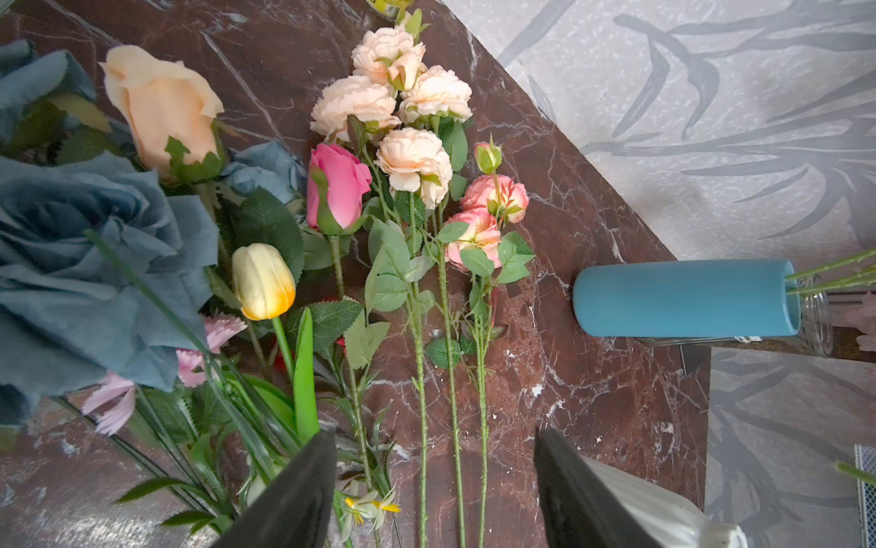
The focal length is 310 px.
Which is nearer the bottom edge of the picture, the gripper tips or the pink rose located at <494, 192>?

The gripper tips.

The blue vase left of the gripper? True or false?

False.

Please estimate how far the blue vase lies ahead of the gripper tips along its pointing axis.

23.6 cm.

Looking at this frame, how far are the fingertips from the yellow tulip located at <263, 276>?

14.2 cm.

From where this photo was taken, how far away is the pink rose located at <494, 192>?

33.4 cm.

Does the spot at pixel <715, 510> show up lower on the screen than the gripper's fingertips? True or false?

True.

